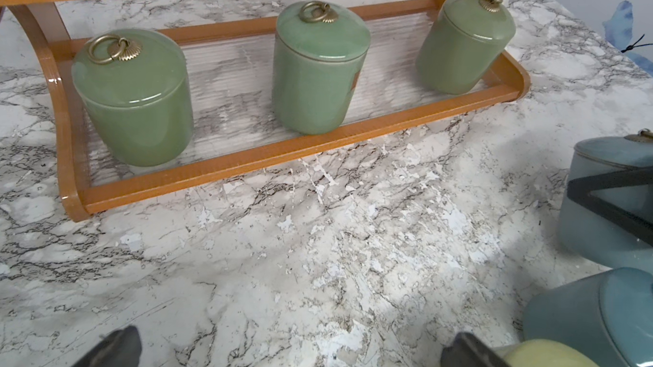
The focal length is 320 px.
Query: Does the blue canister at <619, 316> appear to the left or to the right of the sage green canister at <472, 32> in the frame?
Result: right
Query: Considering only the vertical axis of the image, is the blue canister at <619, 316> down or up from the sage green canister at <472, 32>?
Result: down
Query: Hey, can you tell me whether the sage green canister at <472, 32> is closer to the camera or farther from it than the blue canister at <619, 316>?
Result: farther
